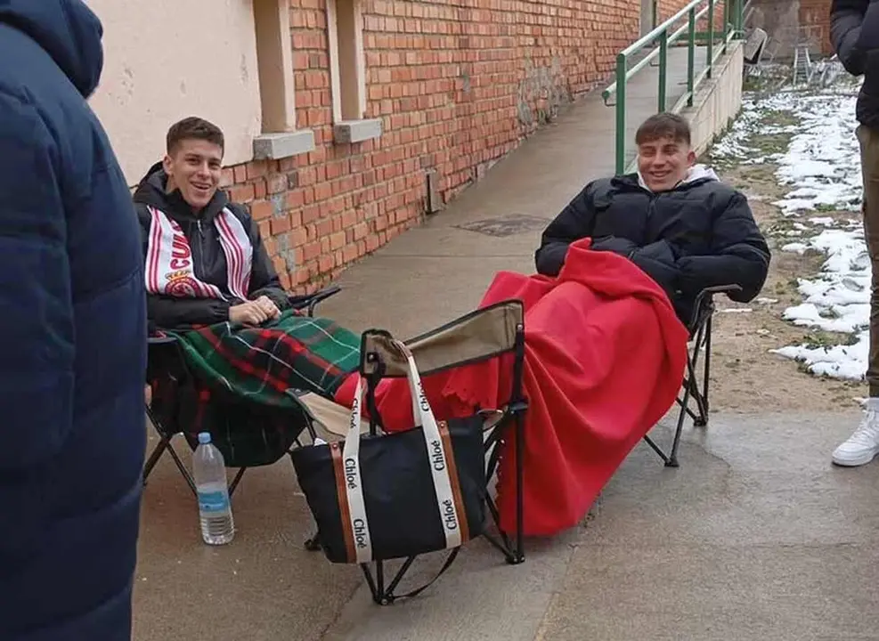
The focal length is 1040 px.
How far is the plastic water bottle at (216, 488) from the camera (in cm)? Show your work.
Endpoints: (204, 431), (220, 545)
Physical size ≈ 35.7 cm
Apparent size = √((220 − 204)² + (545 − 431)²) = 115 px
Distance from the camera = focal length × physical size / apparent size = 1040 × 35.7 / 115 = 322.9 cm
